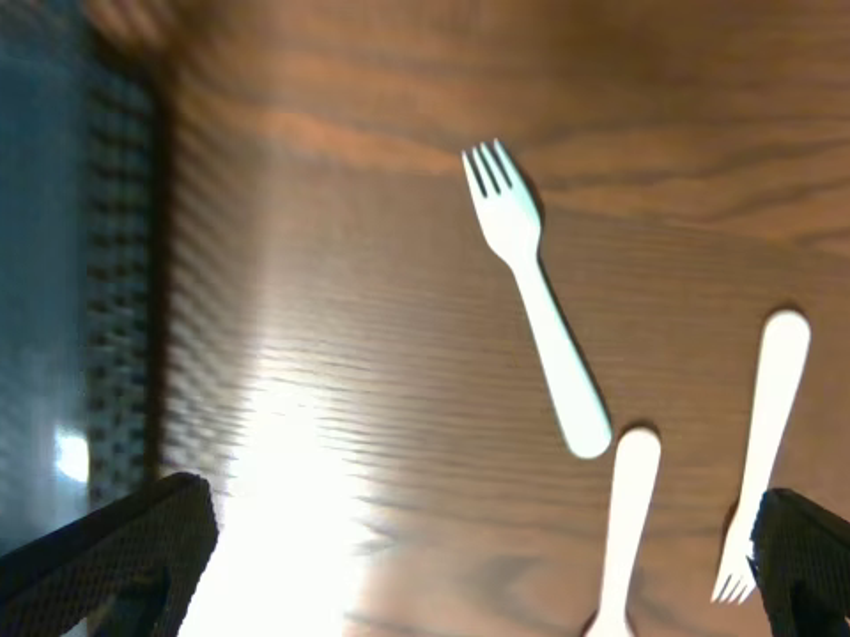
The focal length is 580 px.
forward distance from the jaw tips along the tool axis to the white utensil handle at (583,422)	17.0 centimetres
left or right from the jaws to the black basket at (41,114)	left
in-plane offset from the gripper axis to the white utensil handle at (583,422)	5.2 centimetres to the right, 9.8 centimetres down
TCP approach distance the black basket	18.6 centimetres
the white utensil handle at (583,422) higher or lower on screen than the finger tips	higher
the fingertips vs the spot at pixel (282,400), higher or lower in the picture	lower
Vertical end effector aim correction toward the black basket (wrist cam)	up
